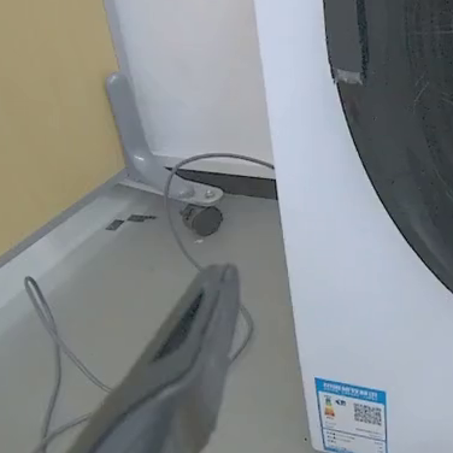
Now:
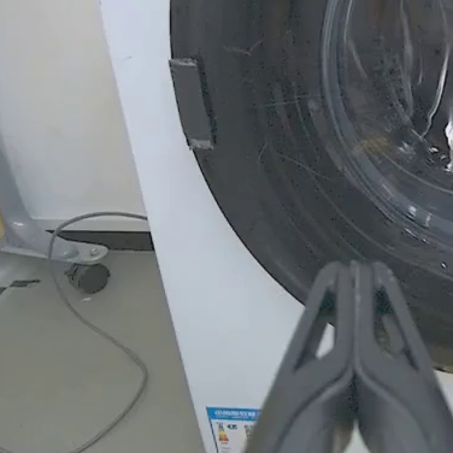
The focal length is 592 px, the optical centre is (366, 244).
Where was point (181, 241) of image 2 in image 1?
[308, 191]
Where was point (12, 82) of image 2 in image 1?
[143, 12]
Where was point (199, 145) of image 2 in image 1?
[345, 77]
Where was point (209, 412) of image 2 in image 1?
[316, 383]
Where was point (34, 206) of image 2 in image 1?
[155, 142]
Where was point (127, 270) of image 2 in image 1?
[242, 216]
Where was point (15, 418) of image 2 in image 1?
[121, 354]
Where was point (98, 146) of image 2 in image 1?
[222, 84]
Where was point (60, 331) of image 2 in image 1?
[171, 271]
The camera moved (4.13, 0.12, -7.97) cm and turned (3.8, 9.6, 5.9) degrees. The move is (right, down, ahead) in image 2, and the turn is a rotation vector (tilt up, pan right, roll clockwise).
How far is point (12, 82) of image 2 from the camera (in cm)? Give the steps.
Match in image 1: (143, 12)
Lens distortion: small
Corrected for the turn = (143, 12) rotated by (-3.8, -9.6, -5.9) degrees = (5, 69)
Shift in y = 69 - 82 = -13 px
Pixels from centre = 69 - 244 = -175 px
Depth = (focal length × move down - pixels from centre × move ahead) / shift = (592 × 0.12 - (-175) × (-7.97)) / (-13) = (71.04 - 1394.75) / (-13) = -1323.71 / (-13) = 101.8 cm
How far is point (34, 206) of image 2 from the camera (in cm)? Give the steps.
Match in image 1: (155, 142)
Lens distortion: small
Corrected for the turn = (155, 142) rotated by (-3.8, -9.6, -5.9) degrees = (29, 205)
Shift in x = 29 - 34 = -5 px, too small to triangulate
Depth by eye ≈ 114.9 cm
